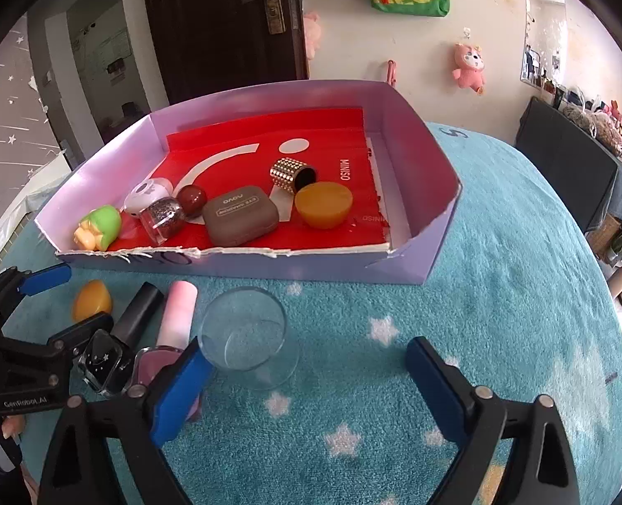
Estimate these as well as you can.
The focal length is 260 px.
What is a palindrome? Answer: It is a word or phrase that reads the same forwards and backwards, such as "level".
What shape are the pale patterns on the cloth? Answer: Five-pointed stars
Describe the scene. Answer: An open purple box holding small colourful objects sits on a teal cloth with pale stars. A clear glass and several small items lie in front of it, near black robotic grippers with blue pads. Behind are a pale wall with a pink toy hanging on it and a dark door.
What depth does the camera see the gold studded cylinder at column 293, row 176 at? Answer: 6.8in
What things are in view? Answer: A purple box with a red lining holds several small items, with a clear glass, a pink-capped bottle, a black tube, gripper arms and a starry blue cloth also in view.
